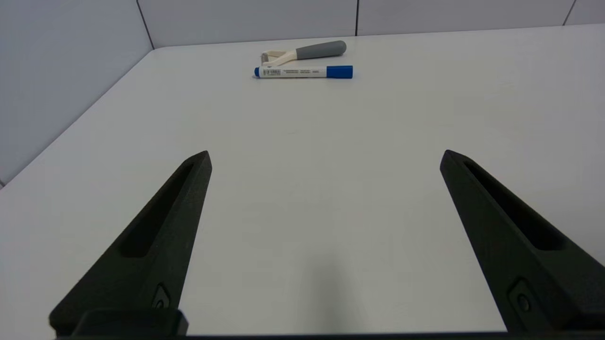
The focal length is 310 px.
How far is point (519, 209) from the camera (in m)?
0.09
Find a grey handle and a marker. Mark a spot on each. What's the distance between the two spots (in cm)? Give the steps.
Grey handle: pixel (332, 48), depth ~ 50.9 cm
Marker: pixel (297, 71), depth ~ 45.1 cm
Gap across the image ~ 8.2 cm
Depth gap = 50.9 - 45.1 = 5.8 cm
Distance = sqrt(gap across the image**2 + depth gap**2) = sqrt(8.2**2 + 5.8**2) = 10.0 cm
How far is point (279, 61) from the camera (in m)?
0.50
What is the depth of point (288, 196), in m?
0.27
